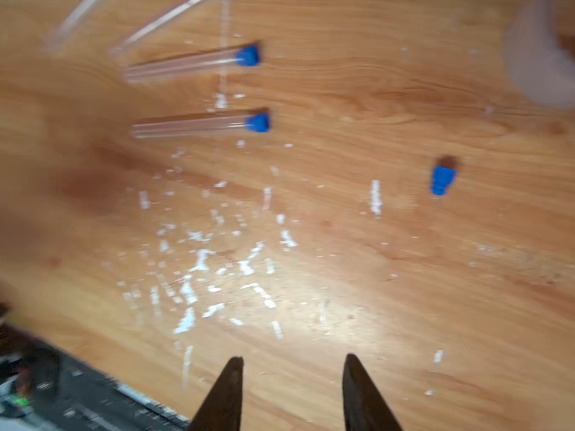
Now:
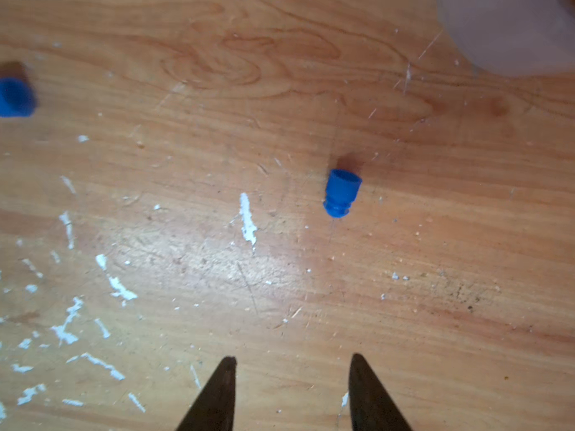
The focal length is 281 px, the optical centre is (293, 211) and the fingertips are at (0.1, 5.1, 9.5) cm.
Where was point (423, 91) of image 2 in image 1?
[500, 119]
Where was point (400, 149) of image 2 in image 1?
[484, 154]
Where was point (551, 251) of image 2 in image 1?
out of view
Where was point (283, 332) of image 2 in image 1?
[392, 285]
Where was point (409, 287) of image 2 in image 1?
[494, 259]
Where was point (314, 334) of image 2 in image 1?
[416, 290]
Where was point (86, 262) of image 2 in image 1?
[271, 218]
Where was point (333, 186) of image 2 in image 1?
[435, 177]
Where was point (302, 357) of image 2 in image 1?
[405, 309]
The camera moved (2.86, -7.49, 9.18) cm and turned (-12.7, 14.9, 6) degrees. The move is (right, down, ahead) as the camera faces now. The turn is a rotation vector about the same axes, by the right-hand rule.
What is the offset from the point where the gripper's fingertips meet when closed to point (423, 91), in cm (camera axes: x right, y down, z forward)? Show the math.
In image 1: (500, 119)
Lens distortion: small
Corrected for the turn = (500, 119) rotated by (12.7, -14.9, -6) degrees = (405, 45)
Parallax in y = 45 − 91 = -46 px
Pixels from centre = 45 − 211 = -166 px
Depth = (focal length × move down − pixels from centre × move ahead) ÷ parallax = (281 × (-7.49) − (-166) × 9.18) ÷ (-46) = (-2104.69 − (-1523.88)) ÷ (-46) = -580.81 ÷ (-46) = 12.6 cm
Right of the camera ≈ 5.8 cm
Down from the camera ≈ -5.1 cm
From the fingertips = (right, down, depth) − fingertips = (5.8, -5.1, 12.6) − (0.1, 5.1, 9.5) = (5.7, -10.2, 3.1) cm
Between the fingers? no
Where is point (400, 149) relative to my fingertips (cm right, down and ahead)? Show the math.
In image 1: (484, 154)
Lens distortion: small
Corrected for the turn = (484, 154) rotated by (12.7, -14.9, -6) degrees = (392, 81)
Parallax in y = 81 − 149 = -68 px
Pixels from centre = 81 − 211 = -130 px
Depth = (focal length × move down − pixels from centre × move ahead) ÷ parallax = (281 × (-7.49) − (-130) × 9.18) ÷ (-68) = (-2104.69 − (-1193.4)) ÷ (-68) = -911.29 ÷ (-68) = 13.4 cm
Right of the camera ≈ 5.1 cm
Down from the camera ≈ -2.8 cm
From the fingertips = (right, down, depth) − fingertips = (5.1, -2.8, 13.4) − (0.1, 5.1, 9.5) = (5.0, -7.9, 3.9) cm
Between the fingers? no
